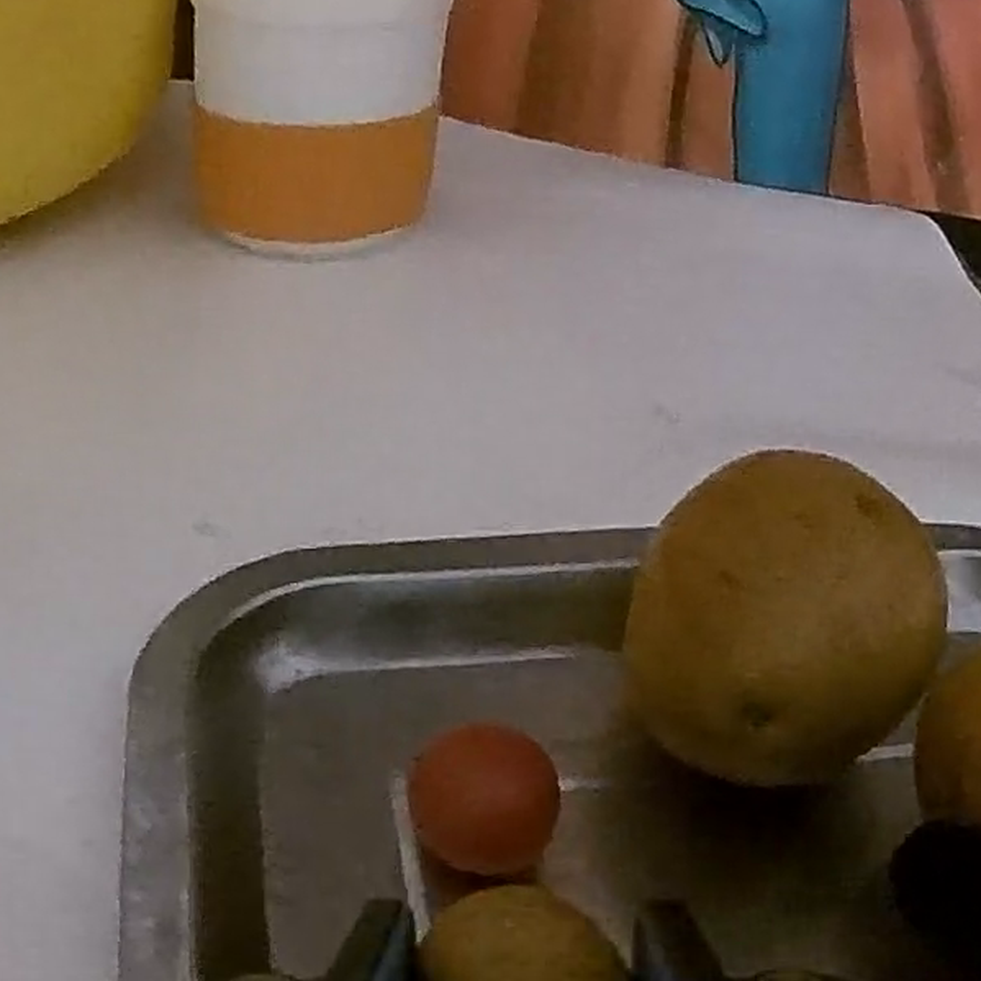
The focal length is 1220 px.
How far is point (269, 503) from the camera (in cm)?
26.4
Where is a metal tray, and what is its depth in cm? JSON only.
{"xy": [253, 678], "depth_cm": 21.4}
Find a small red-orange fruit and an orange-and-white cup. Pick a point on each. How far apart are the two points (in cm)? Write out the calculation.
Small red-orange fruit: pixel (483, 800), depth ≈ 18.3 cm
Orange-and-white cup: pixel (326, 100), depth ≈ 32.9 cm
Gap in the image plane ≈ 18.9 cm
Depth gap = 32.9 - 18.3 = 14.6 cm
Total distance = √(gap in the image plane² + depth gap²) = √(18.9² + 14.6²) = 23.9 cm
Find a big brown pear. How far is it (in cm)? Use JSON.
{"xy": [785, 637], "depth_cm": 18.2}
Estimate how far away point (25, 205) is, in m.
0.338
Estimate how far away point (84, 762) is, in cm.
20.1
